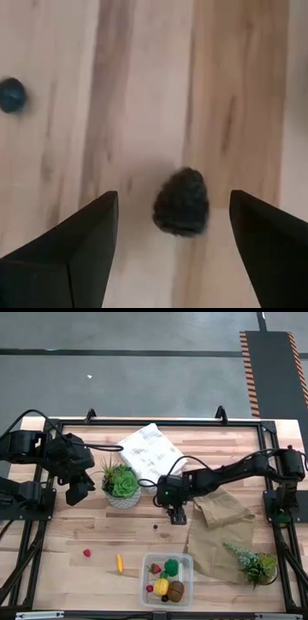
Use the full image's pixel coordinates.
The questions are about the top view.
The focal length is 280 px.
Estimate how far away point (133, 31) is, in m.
0.129
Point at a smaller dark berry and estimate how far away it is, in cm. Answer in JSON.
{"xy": [9, 94], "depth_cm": 11.9}
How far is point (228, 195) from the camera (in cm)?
12.3
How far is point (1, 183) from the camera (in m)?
0.125
